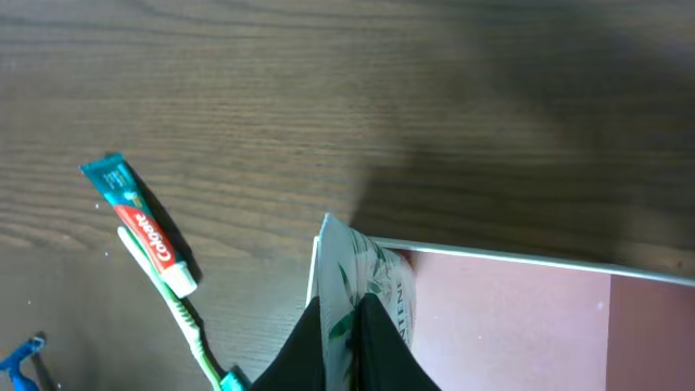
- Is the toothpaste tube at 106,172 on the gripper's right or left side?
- Left.
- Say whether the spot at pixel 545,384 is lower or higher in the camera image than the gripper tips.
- Lower.
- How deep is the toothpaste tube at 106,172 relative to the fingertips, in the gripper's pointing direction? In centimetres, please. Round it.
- 21cm.
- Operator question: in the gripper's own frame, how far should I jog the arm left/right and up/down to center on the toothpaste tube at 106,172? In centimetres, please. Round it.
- Left 21cm; down 4cm.
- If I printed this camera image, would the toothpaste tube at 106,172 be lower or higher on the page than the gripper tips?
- Higher.
